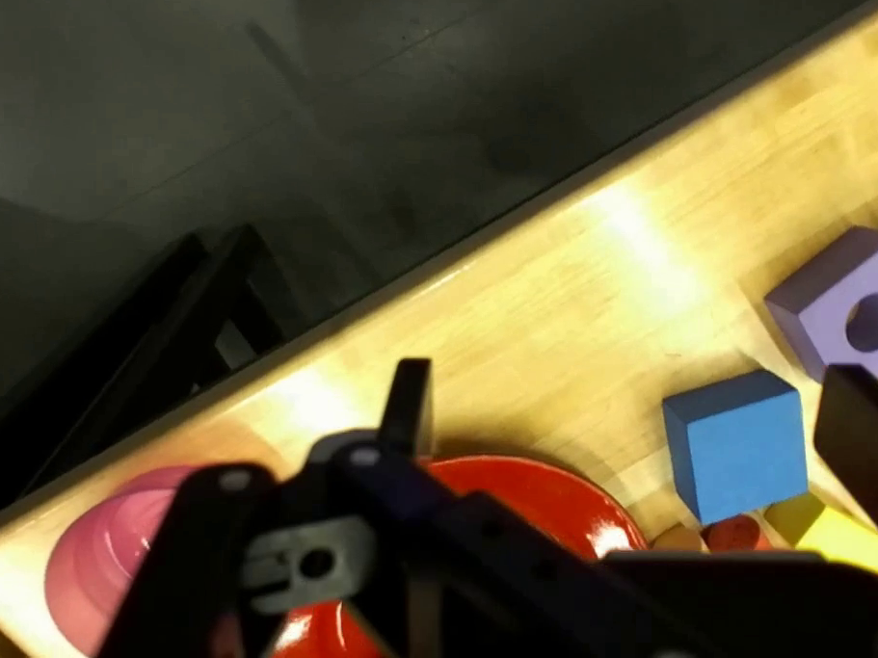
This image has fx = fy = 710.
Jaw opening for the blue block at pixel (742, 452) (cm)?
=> 8.4 centimetres.
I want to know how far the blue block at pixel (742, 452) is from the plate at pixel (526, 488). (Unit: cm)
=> 13.6 centimetres.
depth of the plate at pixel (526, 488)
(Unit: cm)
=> 44.5 centimetres.
